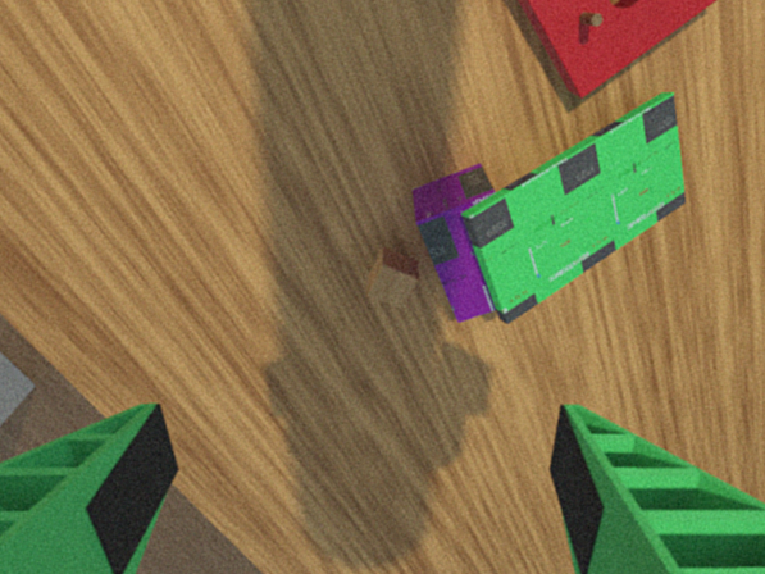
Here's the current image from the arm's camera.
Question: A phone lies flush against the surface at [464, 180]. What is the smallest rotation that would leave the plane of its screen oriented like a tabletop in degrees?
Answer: Around 90°.

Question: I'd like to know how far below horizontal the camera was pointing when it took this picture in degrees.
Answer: Around 60°.

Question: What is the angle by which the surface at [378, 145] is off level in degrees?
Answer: Around 0°.

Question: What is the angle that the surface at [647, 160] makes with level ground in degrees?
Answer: Around 25°.

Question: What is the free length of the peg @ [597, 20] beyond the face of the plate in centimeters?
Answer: Around 2 cm.

